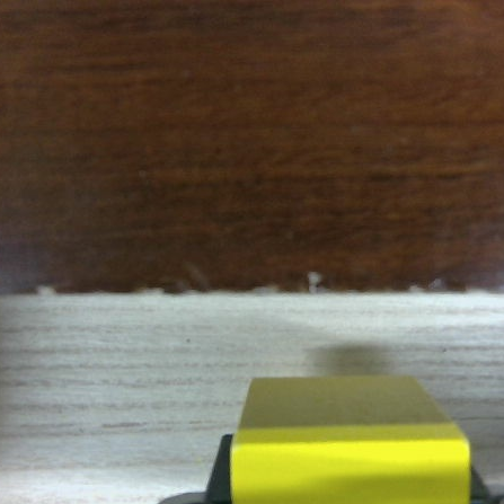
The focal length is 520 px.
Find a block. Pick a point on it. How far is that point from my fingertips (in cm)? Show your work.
Where the fingertips would meet: at (334, 460), depth ≈ 16.0 cm
Block: at (350, 457), depth ≈ 10.6 cm
Ahead = object depth - fingertip depth = 10.6 - 16.0 = -5.4 cm
Right of the fingertips ≈ -0.1 cm
Down from the fingertips ≈ -2.0 cm
Total distance = √(ahead² + right² + down²) = √((-5.4)² + (-0.1)² + (-2.0)²) = 5.8 cm
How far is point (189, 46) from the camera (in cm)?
8.9
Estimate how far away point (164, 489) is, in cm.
18.0
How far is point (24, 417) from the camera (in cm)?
17.7
